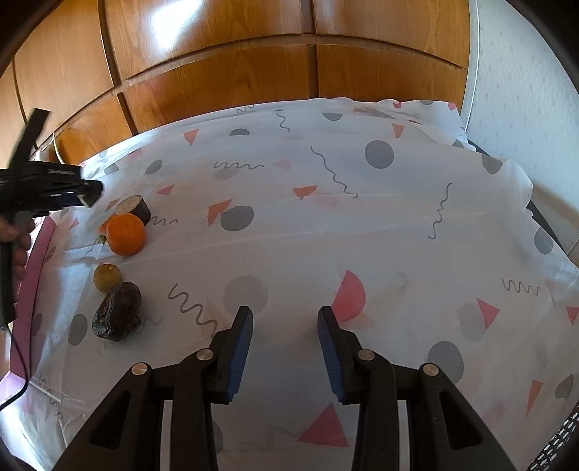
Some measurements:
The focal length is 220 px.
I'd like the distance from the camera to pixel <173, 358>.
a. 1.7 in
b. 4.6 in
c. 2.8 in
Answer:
b
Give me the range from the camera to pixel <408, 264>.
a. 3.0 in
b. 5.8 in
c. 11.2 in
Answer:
b
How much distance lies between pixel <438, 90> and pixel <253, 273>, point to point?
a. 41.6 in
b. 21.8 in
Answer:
b
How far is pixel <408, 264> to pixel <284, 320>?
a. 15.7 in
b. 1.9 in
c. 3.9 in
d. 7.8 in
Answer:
c
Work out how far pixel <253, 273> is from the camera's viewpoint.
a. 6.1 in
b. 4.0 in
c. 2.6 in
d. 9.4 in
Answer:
a
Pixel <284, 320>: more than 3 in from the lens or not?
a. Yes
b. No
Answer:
a
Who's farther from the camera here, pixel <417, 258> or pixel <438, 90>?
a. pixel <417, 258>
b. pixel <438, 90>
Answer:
b
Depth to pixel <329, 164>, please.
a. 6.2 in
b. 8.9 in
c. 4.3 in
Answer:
b
